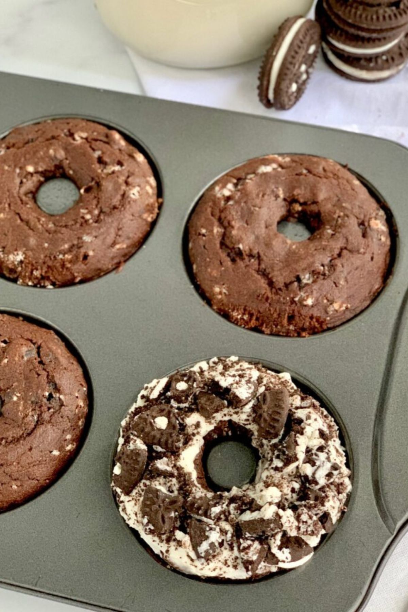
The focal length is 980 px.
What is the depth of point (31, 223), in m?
0.416
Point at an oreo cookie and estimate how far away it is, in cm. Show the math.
Pixel: (289, 63)
Edge pixels: (270, 107), (306, 19)
Size in pixels = √((306 - 270)² + (107 - 19)²) = 95 px
Physical size ≈ 4.3 cm
Distance = focal length × physical size / size in pixels = 980 × 4.3 / 95 = 44.4 cm
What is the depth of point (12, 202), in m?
0.422
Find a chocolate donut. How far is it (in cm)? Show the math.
Pixel: (240, 511)
Edge pixels: (119, 437), (345, 504)
Size in pixels = √((345 - 119)² + (504 - 437)²) = 236 px
Physical size ≈ 8.7 cm
Distance = focal length × physical size / size in pixels = 980 × 8.7 / 236 = 36.1 cm
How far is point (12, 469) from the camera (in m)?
0.374
